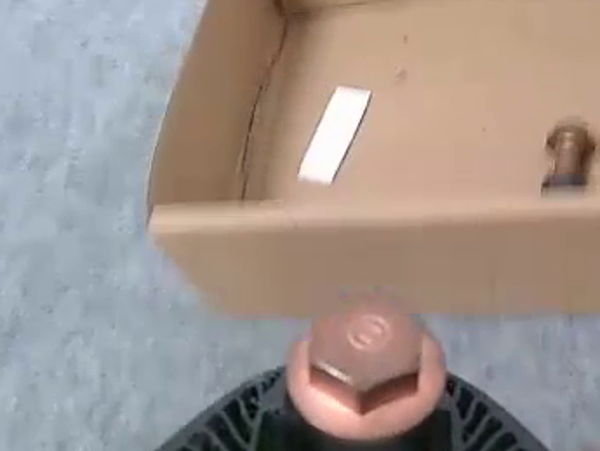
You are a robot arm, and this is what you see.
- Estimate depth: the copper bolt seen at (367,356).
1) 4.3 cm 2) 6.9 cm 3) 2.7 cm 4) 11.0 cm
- 4) 11.0 cm
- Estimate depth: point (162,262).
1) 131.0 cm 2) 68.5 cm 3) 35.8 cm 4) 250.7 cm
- 3) 35.8 cm
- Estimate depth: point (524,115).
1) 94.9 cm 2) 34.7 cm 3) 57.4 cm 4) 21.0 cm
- 2) 34.7 cm
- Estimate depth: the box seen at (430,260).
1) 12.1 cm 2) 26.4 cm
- 2) 26.4 cm
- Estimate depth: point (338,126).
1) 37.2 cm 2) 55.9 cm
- 1) 37.2 cm
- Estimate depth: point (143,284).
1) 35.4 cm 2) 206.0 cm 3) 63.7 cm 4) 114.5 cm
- 1) 35.4 cm
